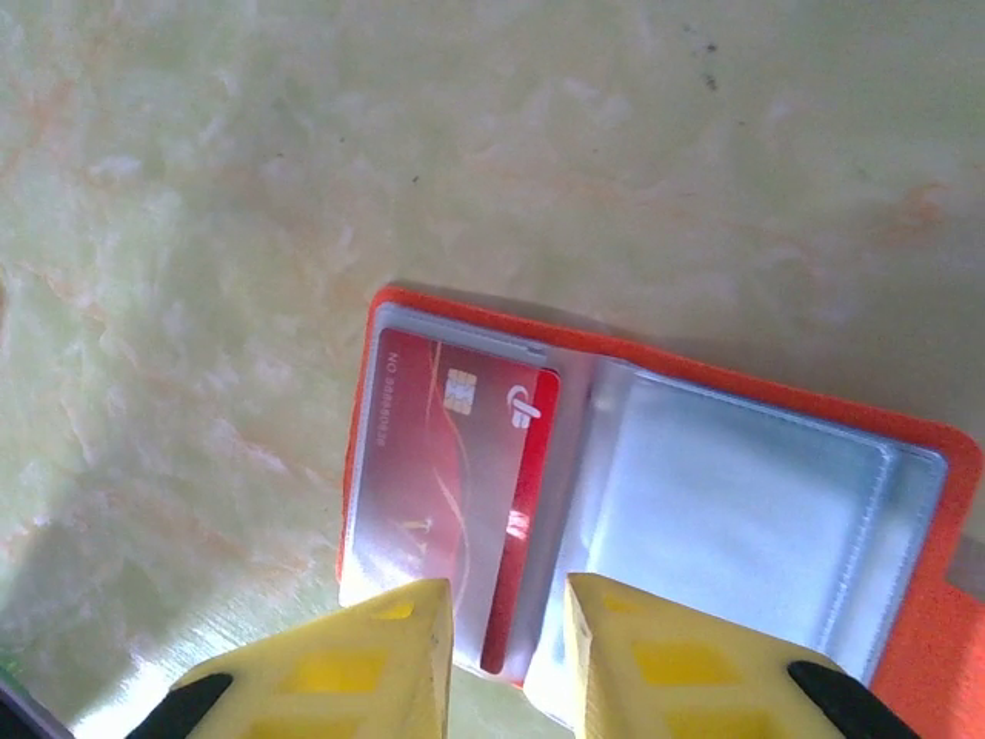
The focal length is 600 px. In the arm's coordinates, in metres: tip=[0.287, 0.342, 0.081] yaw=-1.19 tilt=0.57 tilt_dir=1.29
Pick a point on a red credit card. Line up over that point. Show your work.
Red credit card: pixel (454, 493)
Spot straight below the gripper: (614, 498)
Offset right in the picture ≈ -0.043 m
Offset up in the picture ≈ -0.003 m
Picture right, in the arm's axes = (cos(yaw), sin(yaw)) = (cos(-1.19), sin(-1.19)) = (0.372, -0.928)
Picture up, in the arm's axes = (-sin(yaw), cos(yaw)) = (0.928, 0.372)
Move = offset right × picture right + offset up × picture up = -0.043 × (0.372, -0.928) + (-0.003) × (0.928, 0.372) = (-0.019, 0.039) m
New position = tip + move = (0.287, 0.342) + (-0.019, 0.039) = (0.268, 0.381) m
Length of the move = √((-0.019)² + 0.039²) = 0.043 m
Already lined up (within 0.02 m)? 0.043 ≥ 0.02, so no
